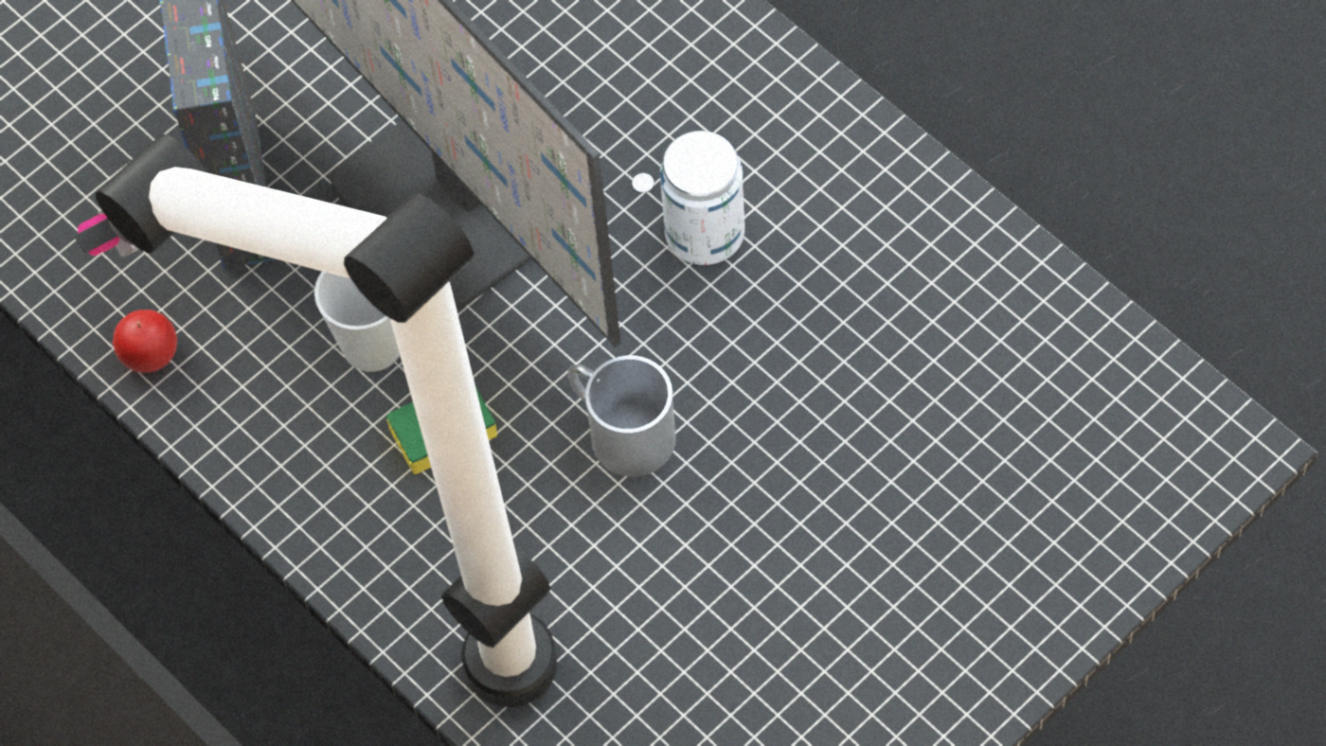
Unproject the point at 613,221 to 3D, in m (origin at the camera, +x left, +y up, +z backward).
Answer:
(0.052, 0.158, -3.626)

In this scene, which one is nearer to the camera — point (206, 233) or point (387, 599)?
point (206, 233)

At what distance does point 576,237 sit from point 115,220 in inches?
20.92

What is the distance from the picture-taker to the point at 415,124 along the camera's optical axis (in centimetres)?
354.8

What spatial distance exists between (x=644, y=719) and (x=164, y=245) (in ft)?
2.420

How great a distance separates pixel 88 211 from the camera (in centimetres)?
365.9

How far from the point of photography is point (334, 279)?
350.1 centimetres

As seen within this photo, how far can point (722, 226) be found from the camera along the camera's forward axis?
11.585 ft

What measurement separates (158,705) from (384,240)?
0.526 m

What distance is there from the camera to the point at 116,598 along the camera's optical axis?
4269mm

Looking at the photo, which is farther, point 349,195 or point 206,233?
point 349,195

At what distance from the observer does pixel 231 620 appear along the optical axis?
13.939 feet

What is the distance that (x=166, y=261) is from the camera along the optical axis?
3.626 m

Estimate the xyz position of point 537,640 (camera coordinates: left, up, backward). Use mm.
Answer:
(121, -258, -3368)

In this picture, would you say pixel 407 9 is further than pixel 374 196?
No

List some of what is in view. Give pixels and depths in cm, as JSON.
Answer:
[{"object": "jar", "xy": [702, 198], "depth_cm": 347.8}, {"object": "mug", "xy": [628, 414], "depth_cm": 351.4}]

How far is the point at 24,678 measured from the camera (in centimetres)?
357.4

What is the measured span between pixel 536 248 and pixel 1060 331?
1.777 ft
